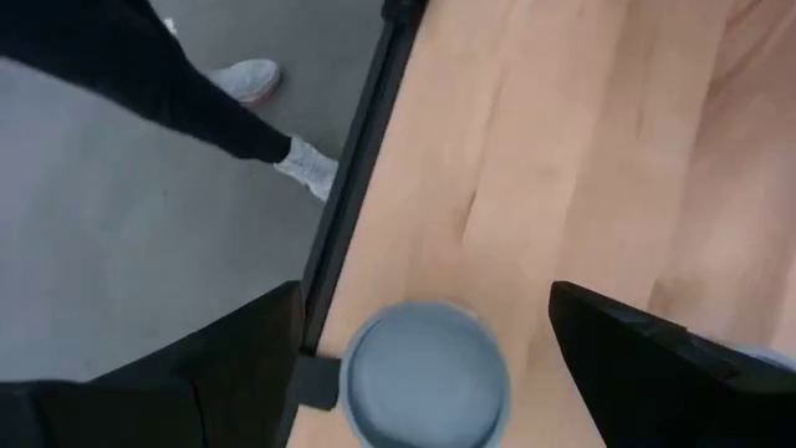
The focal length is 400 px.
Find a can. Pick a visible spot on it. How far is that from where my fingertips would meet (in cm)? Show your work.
Where the fingertips would meet: at (434, 296), depth ≈ 10.9 cm
Can: at (427, 372), depth ≈ 14.5 cm
Forward = object depth − fingertip depth = 14.5 − 10.9 = 3.6 cm
Right of the fingertips ≈ 0.1 cm
Down from the fingertips ≈ 3.4 cm
Distance = √(forward² + right² + down²) = √(3.6² + 0.1² + 3.4²) = 5.0 cm
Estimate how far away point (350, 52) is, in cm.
100.9
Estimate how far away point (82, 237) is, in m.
1.143
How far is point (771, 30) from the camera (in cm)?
18.5
